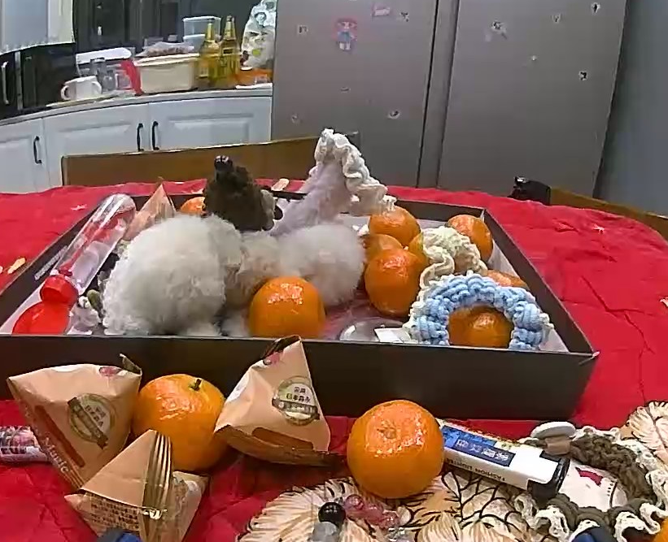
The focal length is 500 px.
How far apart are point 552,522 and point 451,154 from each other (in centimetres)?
122.3

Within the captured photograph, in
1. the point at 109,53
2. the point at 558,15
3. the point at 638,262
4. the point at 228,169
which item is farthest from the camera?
the point at 109,53

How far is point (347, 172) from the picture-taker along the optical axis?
276mm

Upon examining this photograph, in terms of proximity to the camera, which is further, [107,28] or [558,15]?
[107,28]

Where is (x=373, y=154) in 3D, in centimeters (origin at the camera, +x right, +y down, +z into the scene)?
(9.9, -31.0, 130.1)

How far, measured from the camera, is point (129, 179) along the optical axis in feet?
2.501

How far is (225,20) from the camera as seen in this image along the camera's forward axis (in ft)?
5.538

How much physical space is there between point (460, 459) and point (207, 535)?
0.340 feet

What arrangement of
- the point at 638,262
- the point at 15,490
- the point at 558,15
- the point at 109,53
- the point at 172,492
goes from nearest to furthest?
the point at 172,492 < the point at 15,490 < the point at 638,262 < the point at 558,15 < the point at 109,53

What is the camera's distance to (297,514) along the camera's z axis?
0.557ft

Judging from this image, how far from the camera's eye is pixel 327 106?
1.251 metres

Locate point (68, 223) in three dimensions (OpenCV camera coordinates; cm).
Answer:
(-26.7, -6.1, 46.0)

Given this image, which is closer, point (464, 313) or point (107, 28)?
point (464, 313)

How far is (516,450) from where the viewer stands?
0.179 meters

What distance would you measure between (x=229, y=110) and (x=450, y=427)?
1636 millimetres

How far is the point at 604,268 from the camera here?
409mm

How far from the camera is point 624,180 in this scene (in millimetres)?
1216

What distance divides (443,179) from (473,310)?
1.124 metres

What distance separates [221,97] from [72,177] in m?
1.042

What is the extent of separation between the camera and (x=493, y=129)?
1.250 meters

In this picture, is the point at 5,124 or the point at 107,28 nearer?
the point at 5,124

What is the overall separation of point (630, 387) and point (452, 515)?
0.155m

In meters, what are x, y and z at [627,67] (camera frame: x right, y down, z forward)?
(0.798, -0.626, 1.167)
